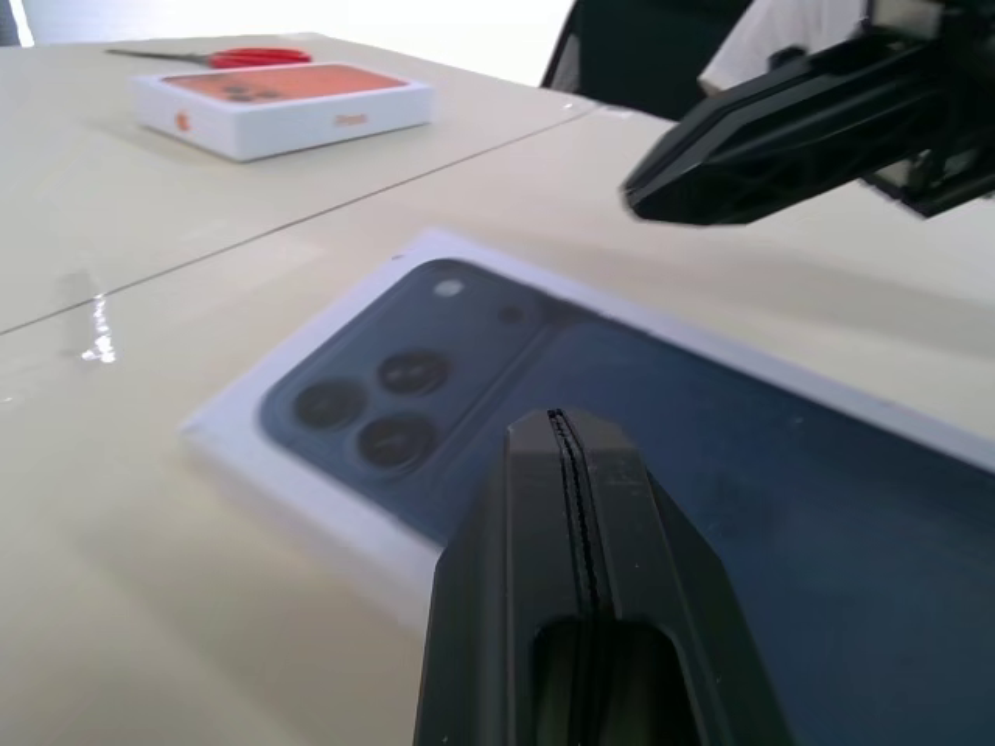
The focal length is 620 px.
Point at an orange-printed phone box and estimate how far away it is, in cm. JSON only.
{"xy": [251, 112], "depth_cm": 33.3}
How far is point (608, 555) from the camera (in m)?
0.063
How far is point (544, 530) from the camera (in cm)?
6.4
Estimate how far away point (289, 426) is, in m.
0.136
